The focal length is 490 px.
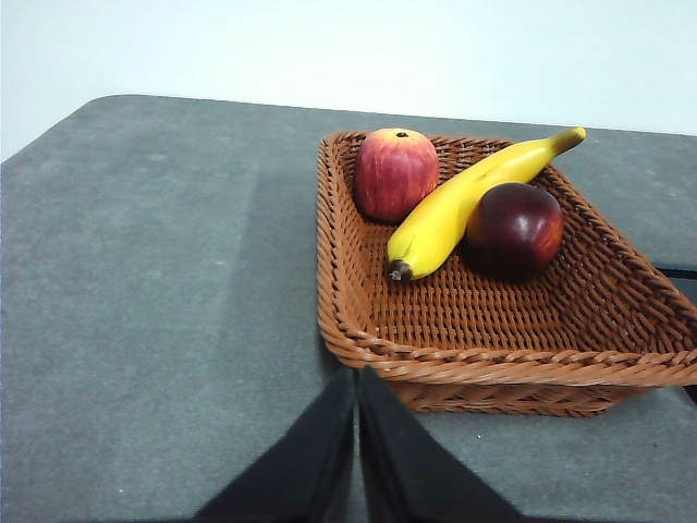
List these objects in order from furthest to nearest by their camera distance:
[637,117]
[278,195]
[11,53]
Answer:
[637,117] > [11,53] > [278,195]

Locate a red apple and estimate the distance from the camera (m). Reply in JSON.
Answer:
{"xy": [395, 172], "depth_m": 0.380}

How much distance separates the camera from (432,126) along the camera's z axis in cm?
68.3

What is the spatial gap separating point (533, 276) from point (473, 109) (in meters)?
0.44

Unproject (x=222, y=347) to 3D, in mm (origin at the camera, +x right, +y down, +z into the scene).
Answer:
(-79, 50, 292)

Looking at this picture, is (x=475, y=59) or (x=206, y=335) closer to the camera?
(x=206, y=335)

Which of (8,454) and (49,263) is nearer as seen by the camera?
(8,454)

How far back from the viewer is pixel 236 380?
272 millimetres

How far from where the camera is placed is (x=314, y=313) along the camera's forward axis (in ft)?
1.07

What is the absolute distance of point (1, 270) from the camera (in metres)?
0.34

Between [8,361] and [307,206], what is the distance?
0.838ft

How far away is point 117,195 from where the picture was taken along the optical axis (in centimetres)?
43.8

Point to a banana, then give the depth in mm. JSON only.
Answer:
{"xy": [468, 196], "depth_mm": 372}

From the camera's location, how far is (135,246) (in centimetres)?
37.2

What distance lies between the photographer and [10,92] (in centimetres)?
65.1

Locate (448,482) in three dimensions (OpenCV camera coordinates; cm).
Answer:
(1.4, 3.3, 7.4)

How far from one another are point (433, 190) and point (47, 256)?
0.29m

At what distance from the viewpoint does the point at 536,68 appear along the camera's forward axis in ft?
2.25

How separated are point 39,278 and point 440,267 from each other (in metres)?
0.28

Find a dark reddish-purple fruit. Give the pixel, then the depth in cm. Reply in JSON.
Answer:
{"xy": [514, 229], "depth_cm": 32.9}

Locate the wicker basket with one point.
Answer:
[359, 327]
